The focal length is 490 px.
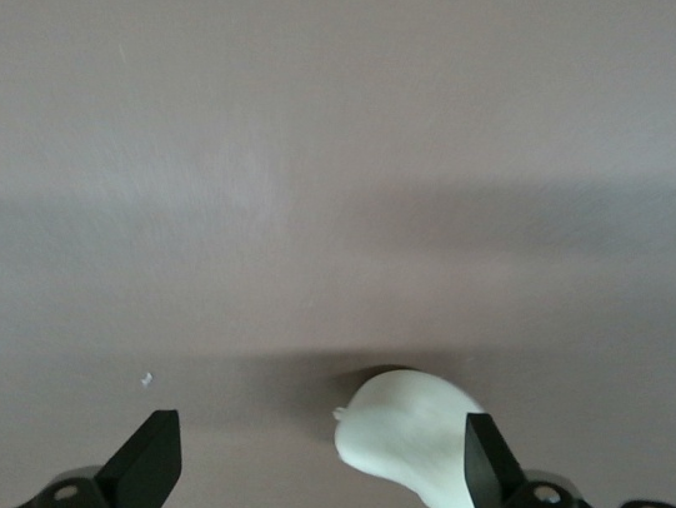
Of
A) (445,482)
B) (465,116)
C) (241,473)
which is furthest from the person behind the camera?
(241,473)

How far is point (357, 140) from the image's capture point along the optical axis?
20.3cm

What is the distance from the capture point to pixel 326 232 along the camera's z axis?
208 mm

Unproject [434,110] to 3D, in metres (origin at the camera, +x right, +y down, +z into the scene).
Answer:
(0.040, -0.059, 0.200)

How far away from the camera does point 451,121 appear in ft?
0.656

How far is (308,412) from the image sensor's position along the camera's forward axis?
0.712ft

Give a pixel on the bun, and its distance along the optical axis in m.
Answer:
(407, 441), 0.185 m

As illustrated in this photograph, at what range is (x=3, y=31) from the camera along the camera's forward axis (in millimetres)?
208

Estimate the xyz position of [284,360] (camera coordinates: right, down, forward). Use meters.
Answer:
(-0.024, 0.047, 0.215)

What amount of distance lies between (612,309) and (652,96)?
0.294 ft

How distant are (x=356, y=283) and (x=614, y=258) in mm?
110

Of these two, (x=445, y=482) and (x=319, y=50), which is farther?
(x=319, y=50)

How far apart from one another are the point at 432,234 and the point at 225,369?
0.358 ft

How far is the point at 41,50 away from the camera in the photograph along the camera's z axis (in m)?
0.208

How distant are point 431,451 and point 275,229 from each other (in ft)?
0.358

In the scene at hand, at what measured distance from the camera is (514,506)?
9.9 centimetres

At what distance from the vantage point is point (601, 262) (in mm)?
202

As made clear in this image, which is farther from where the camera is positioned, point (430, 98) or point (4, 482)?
point (4, 482)
